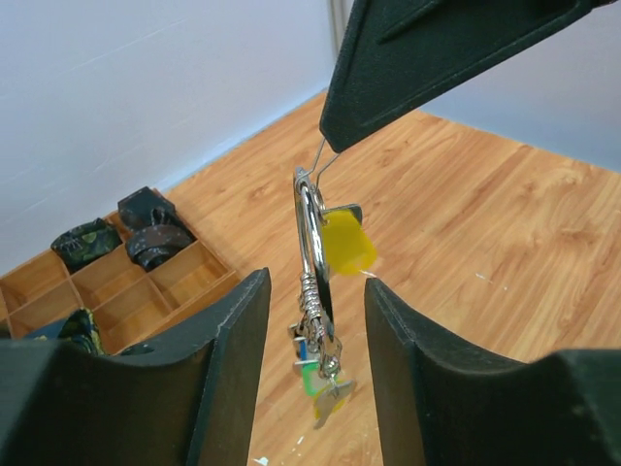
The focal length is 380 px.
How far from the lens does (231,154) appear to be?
755 millimetres

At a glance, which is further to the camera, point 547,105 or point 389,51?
point 547,105

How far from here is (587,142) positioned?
24.71 inches

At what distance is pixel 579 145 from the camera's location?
2.093 ft

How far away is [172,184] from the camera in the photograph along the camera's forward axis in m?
0.719

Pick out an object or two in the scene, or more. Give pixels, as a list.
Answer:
- keyring [309,233]
- keys [320,374]

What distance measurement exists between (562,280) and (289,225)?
37.5 centimetres

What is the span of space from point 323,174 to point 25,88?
45.0cm

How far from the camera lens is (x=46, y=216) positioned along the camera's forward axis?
60.2cm

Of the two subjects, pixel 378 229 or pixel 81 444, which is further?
pixel 378 229

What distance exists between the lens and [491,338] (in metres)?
0.424

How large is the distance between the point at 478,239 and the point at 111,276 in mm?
534

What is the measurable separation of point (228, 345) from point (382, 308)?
1.75 inches

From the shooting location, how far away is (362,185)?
633mm

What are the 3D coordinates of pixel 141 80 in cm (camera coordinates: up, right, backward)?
(25.5, -28.6, -61.2)

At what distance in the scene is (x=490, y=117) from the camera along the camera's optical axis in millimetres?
719

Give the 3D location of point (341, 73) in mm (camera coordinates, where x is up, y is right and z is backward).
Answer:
(52, 8, -121)

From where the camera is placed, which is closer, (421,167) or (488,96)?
(421,167)
